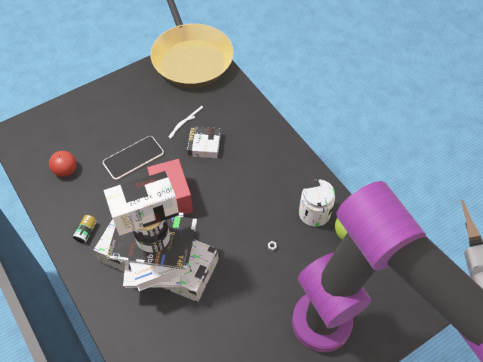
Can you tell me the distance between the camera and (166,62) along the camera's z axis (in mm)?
1691

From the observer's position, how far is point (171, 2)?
1.747m

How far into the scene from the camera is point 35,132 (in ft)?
5.100

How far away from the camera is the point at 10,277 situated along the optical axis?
1204 millimetres

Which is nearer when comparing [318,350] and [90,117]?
[318,350]

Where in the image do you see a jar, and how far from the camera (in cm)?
(316, 203), 131.9 cm

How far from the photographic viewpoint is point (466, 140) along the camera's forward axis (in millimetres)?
2642

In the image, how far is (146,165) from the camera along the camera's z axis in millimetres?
1498

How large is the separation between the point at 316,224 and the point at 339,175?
118.4cm

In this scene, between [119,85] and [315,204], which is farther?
[119,85]

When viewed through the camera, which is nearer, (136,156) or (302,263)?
(302,263)

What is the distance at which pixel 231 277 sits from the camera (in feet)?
4.365

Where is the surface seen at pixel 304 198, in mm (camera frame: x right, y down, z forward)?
(147, 42, 1339)

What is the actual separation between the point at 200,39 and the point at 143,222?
80.5 centimetres

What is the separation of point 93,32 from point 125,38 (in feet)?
0.593

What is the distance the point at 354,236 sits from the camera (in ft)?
3.027

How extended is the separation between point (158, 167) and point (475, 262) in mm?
749

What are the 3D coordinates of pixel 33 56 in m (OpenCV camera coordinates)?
(-1.060, -0.637, 2.917)
